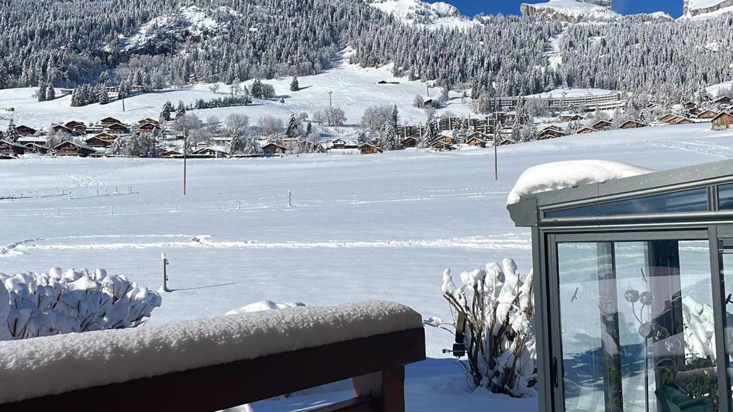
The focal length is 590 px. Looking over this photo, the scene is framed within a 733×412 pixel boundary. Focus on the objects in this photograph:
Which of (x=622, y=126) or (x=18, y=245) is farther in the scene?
(x=622, y=126)

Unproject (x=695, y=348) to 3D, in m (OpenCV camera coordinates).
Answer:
(1.62, 0.70, 2.86)

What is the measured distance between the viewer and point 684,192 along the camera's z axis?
268cm

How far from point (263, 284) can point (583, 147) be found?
3908 cm

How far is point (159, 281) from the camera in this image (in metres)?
12.7

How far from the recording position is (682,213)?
2.73 m

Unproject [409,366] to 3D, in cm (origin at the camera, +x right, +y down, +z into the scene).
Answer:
(54, 203, 744)

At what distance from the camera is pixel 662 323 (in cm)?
305

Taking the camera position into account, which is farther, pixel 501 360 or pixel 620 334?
pixel 501 360

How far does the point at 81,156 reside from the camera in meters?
55.3

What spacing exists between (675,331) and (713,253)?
1.78 ft

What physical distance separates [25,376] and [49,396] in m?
0.03

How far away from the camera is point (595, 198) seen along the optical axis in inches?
122

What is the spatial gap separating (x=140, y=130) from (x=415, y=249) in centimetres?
6153

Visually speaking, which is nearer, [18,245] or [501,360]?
[501,360]

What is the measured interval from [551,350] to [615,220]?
0.91 metres

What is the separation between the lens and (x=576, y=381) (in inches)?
134

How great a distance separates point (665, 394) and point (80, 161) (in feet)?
172

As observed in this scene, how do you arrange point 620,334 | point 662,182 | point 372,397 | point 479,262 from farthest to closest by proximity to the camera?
point 479,262
point 620,334
point 662,182
point 372,397

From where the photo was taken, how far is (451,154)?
164 feet

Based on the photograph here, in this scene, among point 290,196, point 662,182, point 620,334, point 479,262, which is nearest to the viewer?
point 662,182

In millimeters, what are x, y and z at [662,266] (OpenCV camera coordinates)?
(1521, 313, 2985)

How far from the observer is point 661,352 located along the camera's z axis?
312 centimetres
